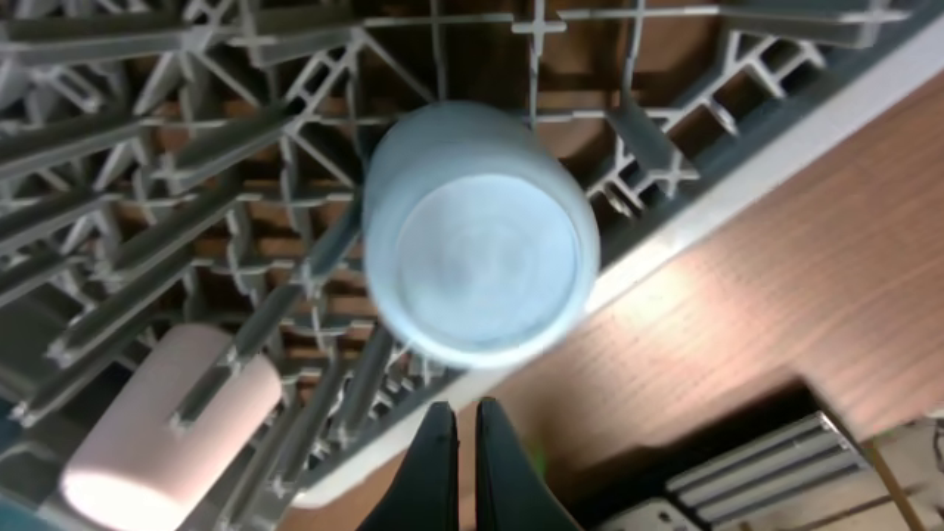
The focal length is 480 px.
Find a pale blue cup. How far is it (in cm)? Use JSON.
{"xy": [480, 235], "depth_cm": 12.3}
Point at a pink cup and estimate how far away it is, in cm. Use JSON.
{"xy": [162, 428], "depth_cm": 22.2}
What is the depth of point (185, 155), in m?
0.15
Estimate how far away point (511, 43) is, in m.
0.20
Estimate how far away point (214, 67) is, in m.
0.20
